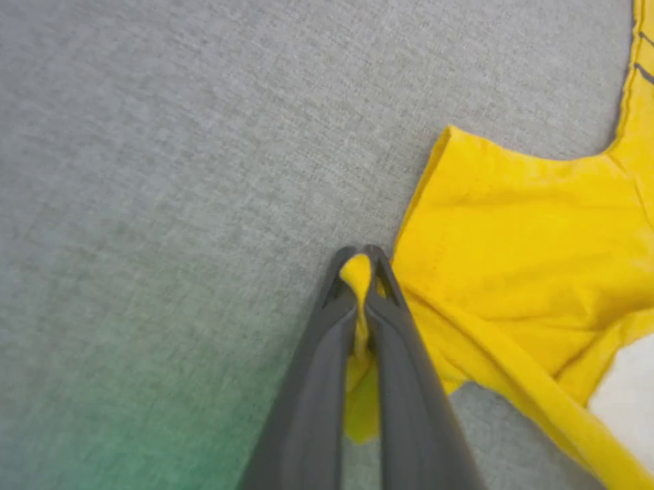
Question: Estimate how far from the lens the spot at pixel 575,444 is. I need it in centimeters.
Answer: Somewhere near 9.2 centimeters.

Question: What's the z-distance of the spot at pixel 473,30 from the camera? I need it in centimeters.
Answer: About 11.5 centimeters from the camera.

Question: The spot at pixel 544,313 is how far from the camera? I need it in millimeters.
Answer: Estimated at 105 millimeters.

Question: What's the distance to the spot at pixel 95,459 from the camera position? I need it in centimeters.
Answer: Looks like 8.1 centimeters.

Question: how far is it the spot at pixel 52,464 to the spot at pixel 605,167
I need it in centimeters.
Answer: Looks like 19.4 centimeters.

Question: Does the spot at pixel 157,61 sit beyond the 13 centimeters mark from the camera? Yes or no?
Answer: No

